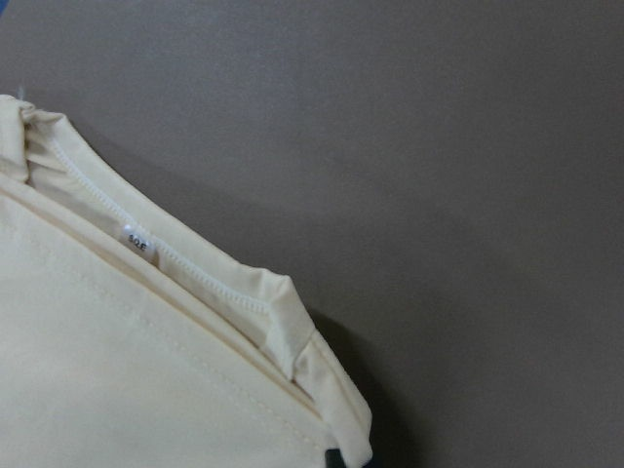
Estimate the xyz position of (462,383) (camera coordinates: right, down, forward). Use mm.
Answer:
(62, 62, 186)

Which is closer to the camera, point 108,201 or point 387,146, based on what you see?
point 387,146

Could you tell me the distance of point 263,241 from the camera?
20.5 centimetres

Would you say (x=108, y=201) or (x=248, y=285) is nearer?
(x=248, y=285)

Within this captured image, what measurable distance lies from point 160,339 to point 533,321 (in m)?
0.160

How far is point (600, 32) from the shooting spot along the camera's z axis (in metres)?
0.180

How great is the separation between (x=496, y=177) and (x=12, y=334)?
0.793ft

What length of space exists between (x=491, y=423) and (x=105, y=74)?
23.9cm

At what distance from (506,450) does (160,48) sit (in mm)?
237

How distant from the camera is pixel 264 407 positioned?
0.184m

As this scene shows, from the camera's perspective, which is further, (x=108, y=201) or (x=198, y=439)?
(x=108, y=201)

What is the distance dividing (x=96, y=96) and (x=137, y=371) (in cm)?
13.6

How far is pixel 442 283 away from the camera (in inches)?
7.44

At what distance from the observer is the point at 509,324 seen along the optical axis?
0.601 ft

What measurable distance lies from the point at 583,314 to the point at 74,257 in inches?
8.88

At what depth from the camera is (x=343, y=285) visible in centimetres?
19.7

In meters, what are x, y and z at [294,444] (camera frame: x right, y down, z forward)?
(-0.007, 0.084, 0.179)

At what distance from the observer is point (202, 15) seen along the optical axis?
0.214 metres

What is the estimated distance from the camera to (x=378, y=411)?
0.193 meters

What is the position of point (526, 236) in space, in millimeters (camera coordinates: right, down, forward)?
(87, 2, 183)

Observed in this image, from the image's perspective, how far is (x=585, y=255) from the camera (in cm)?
17.9
